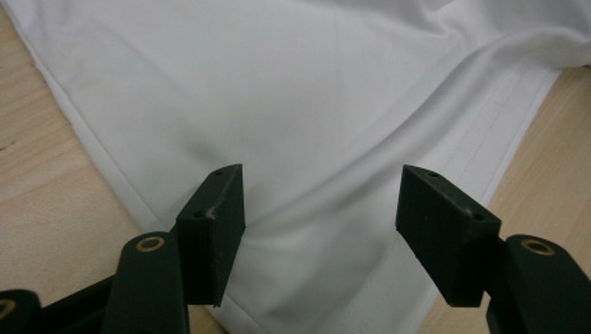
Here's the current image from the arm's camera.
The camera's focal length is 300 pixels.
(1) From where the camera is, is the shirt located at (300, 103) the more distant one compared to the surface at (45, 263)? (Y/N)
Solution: Y
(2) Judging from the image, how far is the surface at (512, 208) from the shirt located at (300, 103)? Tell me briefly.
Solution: Approximately 0.106m.
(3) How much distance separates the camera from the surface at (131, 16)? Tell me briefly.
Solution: Maybe 0.133m.
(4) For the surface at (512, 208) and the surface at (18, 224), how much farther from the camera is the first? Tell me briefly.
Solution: Looks like 0.037m.
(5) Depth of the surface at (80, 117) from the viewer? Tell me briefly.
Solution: 0.114m, roughly.
